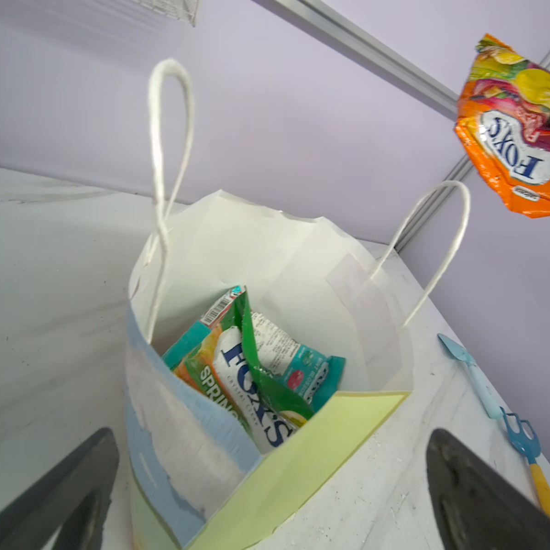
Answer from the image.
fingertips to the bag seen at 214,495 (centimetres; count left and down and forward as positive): [2.8, 6.1, 2.0]
